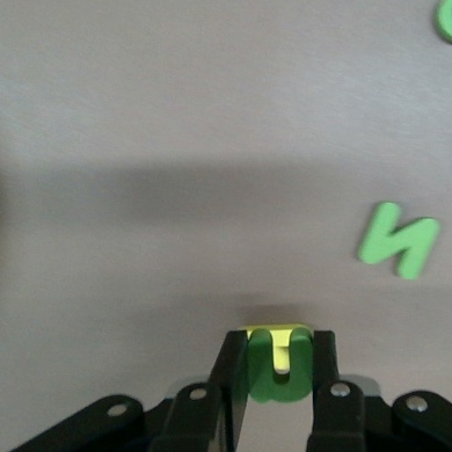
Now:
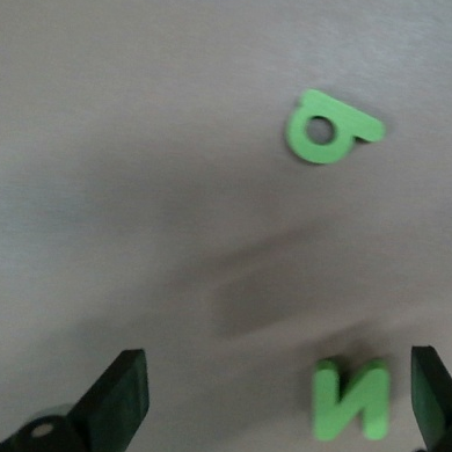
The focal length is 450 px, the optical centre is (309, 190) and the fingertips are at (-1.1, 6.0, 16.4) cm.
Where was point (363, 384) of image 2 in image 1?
[416, 227]
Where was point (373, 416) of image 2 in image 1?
[412, 259]
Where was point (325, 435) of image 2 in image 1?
[368, 258]
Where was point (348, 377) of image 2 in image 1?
[405, 218]
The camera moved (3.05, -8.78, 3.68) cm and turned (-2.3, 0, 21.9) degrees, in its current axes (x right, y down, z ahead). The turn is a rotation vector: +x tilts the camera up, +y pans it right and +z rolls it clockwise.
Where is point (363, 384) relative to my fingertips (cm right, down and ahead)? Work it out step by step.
Same point in image 1: (416, 227)
Lens distortion: small
Corrected for the turn = (416, 227) rotated by (2.3, 0, -21.9) degrees = (419, 167)
Parallax in y = 167 - 384 = -217 px
Pixels from centre = 167 - 190 = -23 px
Depth = (focal length · move down - pixels from centre · move ahead) / parallax = (450 · (-8.78) - (-23) · 3.68) / (-217) = (-3951 - (-84.64)) / (-217) = -3866.36 / (-217) = 17.8 cm
Right of the camera = (x - centre x) · depth / focal length = (363 - 309) · 17.8 / 450 = 2.1 cm
Down from the camera = (y - centre y) · depth / focal length = (384 - 190) · 17.8 / 450 = 7.7 cm
Offset = (right, down, depth) - fingertips = (2.1, 7.7, 17.8) - (-1.1, 6.0, 16.4) = (3.2, 1.7, 1.4) cm
Between the fingers? no
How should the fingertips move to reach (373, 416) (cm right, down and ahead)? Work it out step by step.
Same point in image 1: (412, 259)
Lens distortion: small
Corrected for the turn = (412, 259) rotated by (2.3, 0, -21.9) degrees = (426, 198)
Parallax in y = 198 - 416 = -218 px
Pixels from centre = 198 - 190 = 8 px
Depth = (focal length · move down - pixels from centre · move ahead) / parallax = (450 · (-8.78) - 8 · 3.68) / (-218) = (-3951 - 29.44) / (-218) = -3980.44 / (-218) = 18.3 cm
Right of the camera = (x - centre x) · depth / focal length = (373 - 309) · 18.3 / 450 = 2.6 cm
Down from the camera = (y - centre y) · depth / focal length = (416 - 190) · 18.3 / 450 = 9.2 cm
Offset = (right, down, depth) - fingertips = (2.6, 9.2, 18.3) - (-1.1, 6.0, 16.4) = (3.7, 3.2, 1.9) cm
Between the fingers? no
